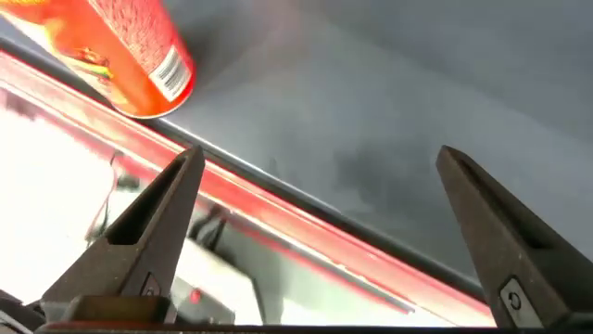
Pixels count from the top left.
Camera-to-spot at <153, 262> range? Around 0.08 metres.
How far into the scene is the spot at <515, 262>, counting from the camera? It's about 0.08 metres away.
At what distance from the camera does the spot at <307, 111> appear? 0.23 metres, roughly.
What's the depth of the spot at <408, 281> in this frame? Roughly 0.21 metres from the viewpoint.
